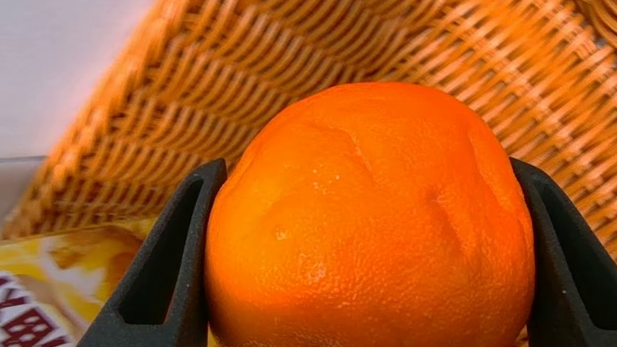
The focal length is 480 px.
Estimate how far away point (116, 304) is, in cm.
8.3
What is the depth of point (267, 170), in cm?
8.9
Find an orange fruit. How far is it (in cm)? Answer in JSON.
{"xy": [371, 258], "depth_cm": 7.6}
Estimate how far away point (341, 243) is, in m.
0.077
